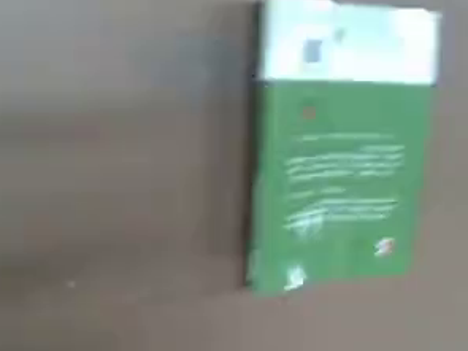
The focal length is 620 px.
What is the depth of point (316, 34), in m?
0.489
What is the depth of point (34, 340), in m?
0.489
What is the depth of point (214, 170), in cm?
51.1
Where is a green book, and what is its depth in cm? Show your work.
Position in the image: (346, 145)
Edges: (336, 279), (350, 3)
Span in the image = sqrt((350 - 336)^2 + (279 - 3)^2) = 276 px
True span: about 24.0 cm
Distance = focal length * true span / span in the image = 620 * 24.0 / 276 = 53.9 cm
